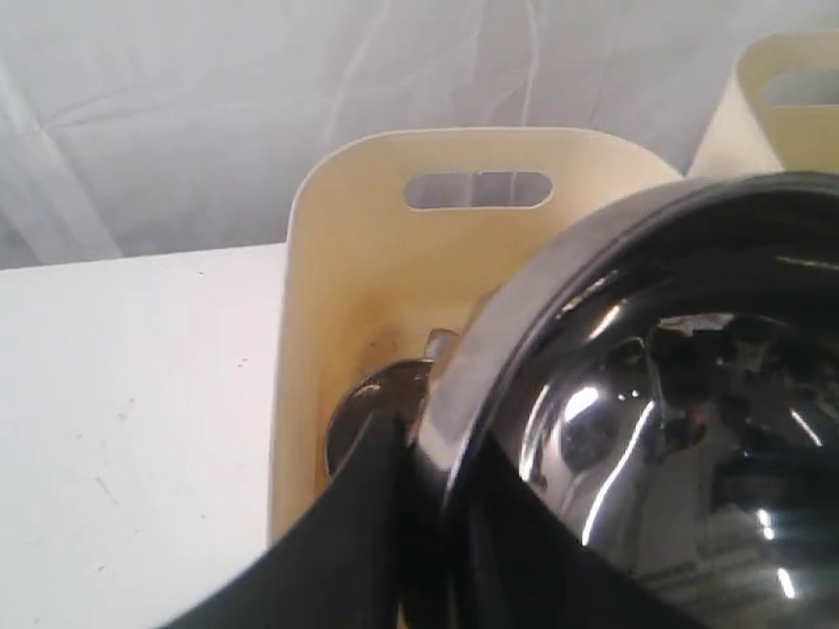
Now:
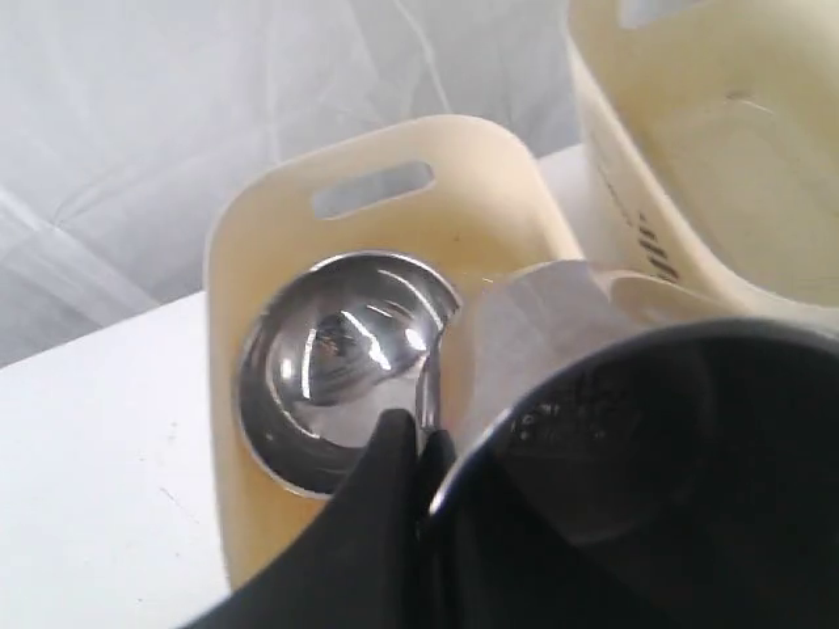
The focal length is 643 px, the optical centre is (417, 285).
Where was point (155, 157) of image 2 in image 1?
[196, 86]
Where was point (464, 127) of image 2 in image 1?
[617, 150]
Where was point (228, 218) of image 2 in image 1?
[322, 172]
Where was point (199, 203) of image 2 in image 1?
[222, 155]
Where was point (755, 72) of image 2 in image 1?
out of view
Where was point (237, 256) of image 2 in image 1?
[317, 220]
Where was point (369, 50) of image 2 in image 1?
[477, 45]
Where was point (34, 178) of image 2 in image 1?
[43, 65]
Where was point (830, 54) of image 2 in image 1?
out of view
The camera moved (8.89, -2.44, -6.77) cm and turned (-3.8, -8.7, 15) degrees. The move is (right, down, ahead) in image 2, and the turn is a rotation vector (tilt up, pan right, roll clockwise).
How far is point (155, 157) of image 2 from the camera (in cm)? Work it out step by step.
Same point in image 1: (196, 86)
Lens distortion: small
With the camera's turn undone = (196, 86) rotated by (3.8, 8.7, -15) degrees = (249, 99)
Parallax in x = 249 - 155 = 94 px
Pixels from centre = 249 - 417 = -168 px
Depth = (focal length · move right - pixels from centre · move ahead) / parallax = (643 · 8.89 - (-168) · (-6.77)) / 94 = (5716.27 - 1137.36) / 94 = 4578.91 / 94 = 48.7 cm
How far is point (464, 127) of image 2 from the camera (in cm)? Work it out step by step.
Same point in image 1: (617, 150)
Lens distortion: small
With the camera's turn undone = (617, 150) rotated by (3.8, 8.7, -15) degrees = (682, 31)
Parallax in x = 682 - 464 = 218 px
Pixels from centre = 682 - 417 = 265 px
Depth = (focal length · move right - pixels from centre · move ahead) / parallax = (643 · 8.89 - 265 · (-6.77)) / 218 = (5716.27 - (-1794.05)) / 218 = 7510.32 / 218 = 34.5 cm
